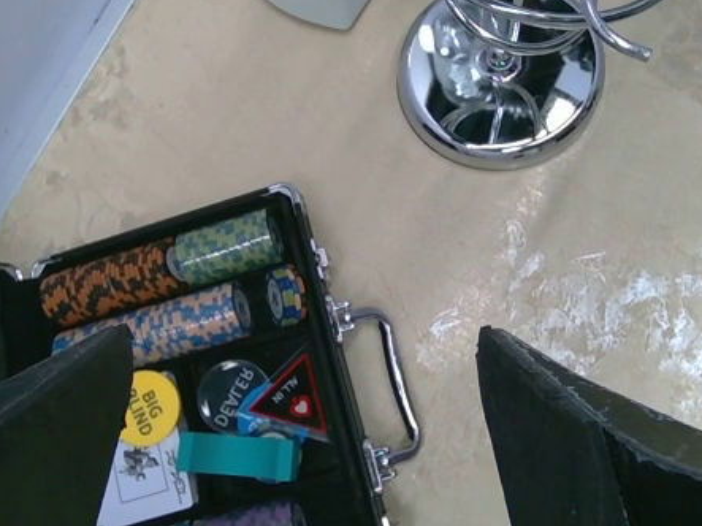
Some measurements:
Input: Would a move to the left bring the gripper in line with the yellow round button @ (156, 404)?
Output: Yes.
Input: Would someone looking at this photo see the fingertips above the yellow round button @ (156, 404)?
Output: Yes.
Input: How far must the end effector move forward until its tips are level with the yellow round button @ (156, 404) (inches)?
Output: The yellow round button @ (156, 404): 4.5 in.
